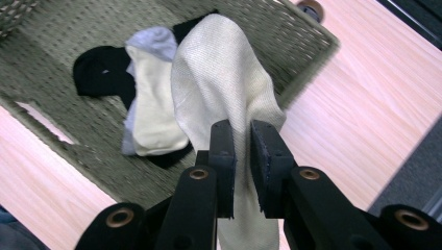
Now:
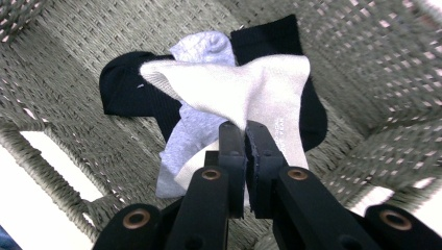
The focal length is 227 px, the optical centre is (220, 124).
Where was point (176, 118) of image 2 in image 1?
[134, 93]
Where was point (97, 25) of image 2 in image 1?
[68, 29]
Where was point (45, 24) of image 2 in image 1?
[24, 31]
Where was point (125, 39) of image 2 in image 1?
[91, 38]
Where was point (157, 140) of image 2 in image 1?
[122, 113]
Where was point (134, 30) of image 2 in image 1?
[98, 31]
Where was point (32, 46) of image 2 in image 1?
[15, 49]
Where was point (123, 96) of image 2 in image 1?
[92, 80]
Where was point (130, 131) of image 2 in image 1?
[100, 109]
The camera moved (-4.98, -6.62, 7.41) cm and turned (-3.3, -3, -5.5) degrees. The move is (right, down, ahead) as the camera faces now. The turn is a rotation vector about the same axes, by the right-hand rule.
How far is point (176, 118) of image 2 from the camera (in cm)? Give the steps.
Same point in image 1: (134, 93)
Lens distortion: small
With the camera's turn undone = (134, 93) rotated by (3.3, 3, 5.5) degrees = (150, 73)
Parallax in y = 73 - 118 = -45 px
Pixels from centre = 73 - 124 = -51 px
Depth = (focal length × move down - pixels from centre × move ahead) / parallax = (227 × (-6.62) - (-51) × 7.41) / (-45) = (-1502.74 - (-377.91)) / (-45) = -1124.83 / (-45) = 25.0 cm
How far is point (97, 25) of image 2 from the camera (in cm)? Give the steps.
Same point in image 1: (68, 29)
Lens distortion: small
With the camera's turn undone = (68, 29) rotated by (3.3, 3, 5.5) degrees = (91, 3)
Parallax in y = 3 - 25 = -22 px
Pixels from centre = 3 - 124 = -121 px
Depth = (focal length × move down - pixels from centre × move ahead) / parallax = (227 × (-6.62) - (-121) × 7.41) / (-22) = (-1502.74 - (-896.61)) / (-22) = -606.13 / (-22) = 27.6 cm
